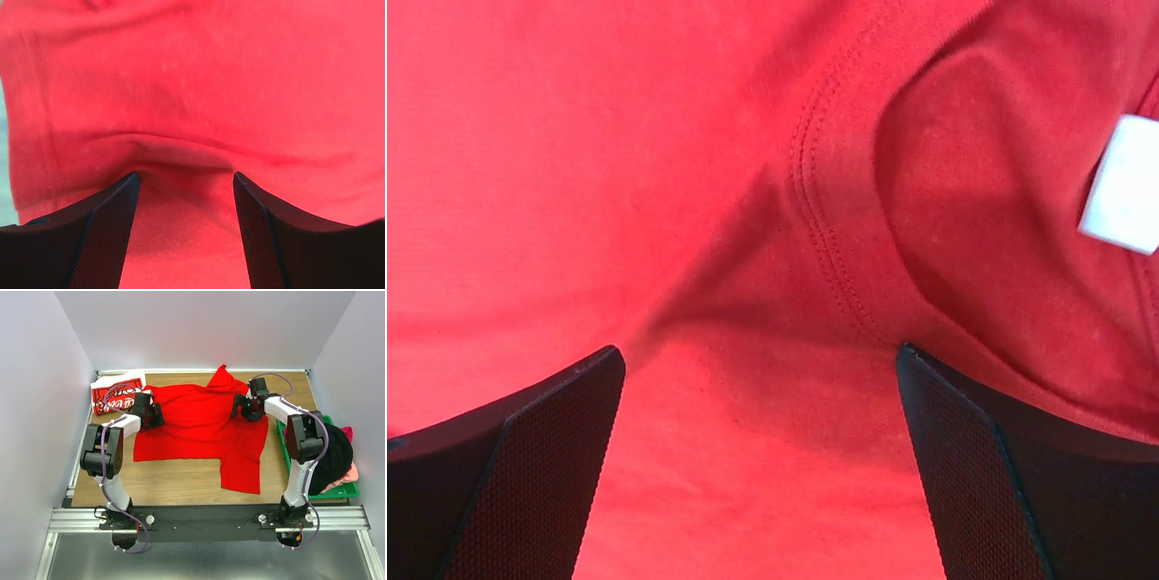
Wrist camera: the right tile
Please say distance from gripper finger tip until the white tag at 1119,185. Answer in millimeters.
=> 106 millimeters
